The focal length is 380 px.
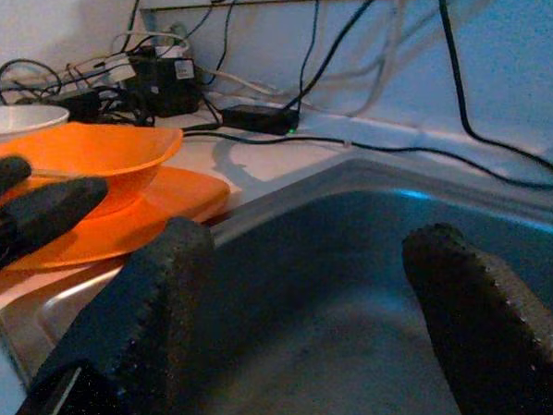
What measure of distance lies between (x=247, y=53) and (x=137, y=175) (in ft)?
1.360

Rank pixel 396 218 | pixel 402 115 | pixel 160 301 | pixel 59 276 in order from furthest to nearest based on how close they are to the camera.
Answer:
pixel 402 115 > pixel 396 218 > pixel 59 276 > pixel 160 301

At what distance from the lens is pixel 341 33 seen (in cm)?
48.8

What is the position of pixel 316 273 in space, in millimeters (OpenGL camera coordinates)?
(45, -74, -420)

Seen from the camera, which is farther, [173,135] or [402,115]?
[402,115]

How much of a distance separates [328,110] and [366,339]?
333 millimetres

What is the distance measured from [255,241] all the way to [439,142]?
27.1 cm

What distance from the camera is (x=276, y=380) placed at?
1.250 ft

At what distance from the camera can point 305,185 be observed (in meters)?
0.422

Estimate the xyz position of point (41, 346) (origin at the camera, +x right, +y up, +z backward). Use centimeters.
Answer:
(-13.7, -8.1, -21.9)

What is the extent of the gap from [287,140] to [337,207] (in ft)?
0.632

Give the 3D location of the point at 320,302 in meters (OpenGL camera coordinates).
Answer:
(0.051, -0.111, -0.434)

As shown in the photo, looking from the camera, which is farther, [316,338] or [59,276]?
[316,338]

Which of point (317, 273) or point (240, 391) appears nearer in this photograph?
point (240, 391)

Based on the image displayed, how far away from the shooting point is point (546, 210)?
13.85 inches

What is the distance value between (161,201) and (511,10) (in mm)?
394

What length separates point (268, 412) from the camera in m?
0.355

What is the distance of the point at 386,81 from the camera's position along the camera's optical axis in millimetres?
480

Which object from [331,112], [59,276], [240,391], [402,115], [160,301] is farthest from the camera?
[331,112]

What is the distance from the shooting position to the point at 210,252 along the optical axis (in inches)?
4.01

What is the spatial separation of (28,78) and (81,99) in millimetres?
263

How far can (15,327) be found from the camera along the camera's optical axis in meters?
0.231

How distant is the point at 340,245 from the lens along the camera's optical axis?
42.6 centimetres
